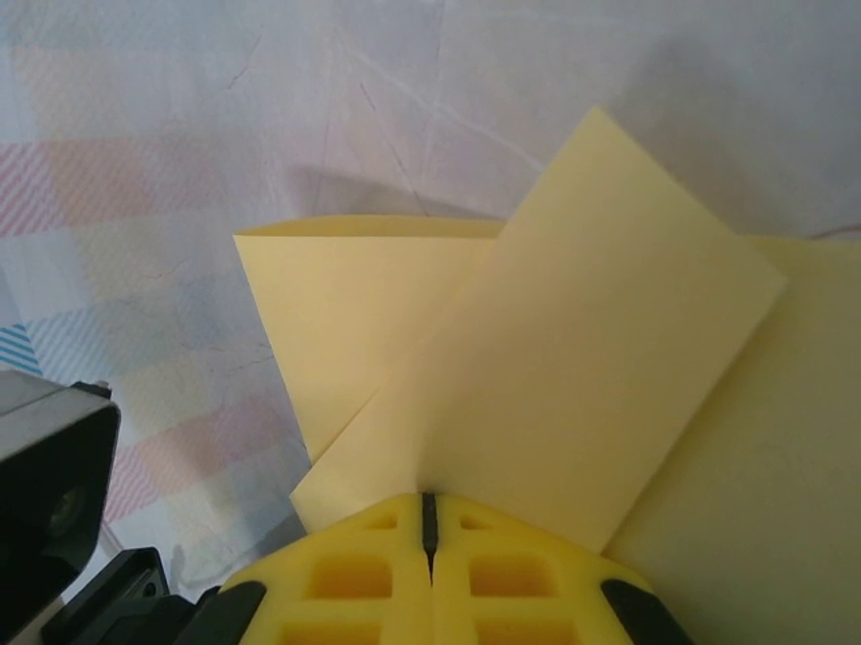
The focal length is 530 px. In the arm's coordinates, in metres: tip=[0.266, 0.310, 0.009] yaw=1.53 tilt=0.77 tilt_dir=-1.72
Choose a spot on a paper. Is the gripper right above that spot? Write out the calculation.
Paper: pixel (563, 372)
Where the gripper would land: (439, 518)
Error right in the picture: about 0.022 m
Error up in the picture: about 0.038 m
Picture right, in the arm's axes = (cos(yaw), sin(yaw)) = (cos(1.53), sin(1.53)) = (0.041, 0.999)
Picture up, in the arm's axes = (-sin(yaw), cos(yaw)) = (-0.999, 0.041)
Move = error right * picture right + error up * picture up = 0.022 * (0.041, 0.999) + 0.038 * (-0.999, 0.041) = (-0.037, 0.024) m
Target = tip + move = (0.266, 0.310) + (-0.037, 0.024) = (0.229, 0.334) m
Distance to move = sqrt((-0.037)^2 + 0.024^2) = 0.044 m
Lined up (within 0.02 m)? 0.044 >= 0.02, so no
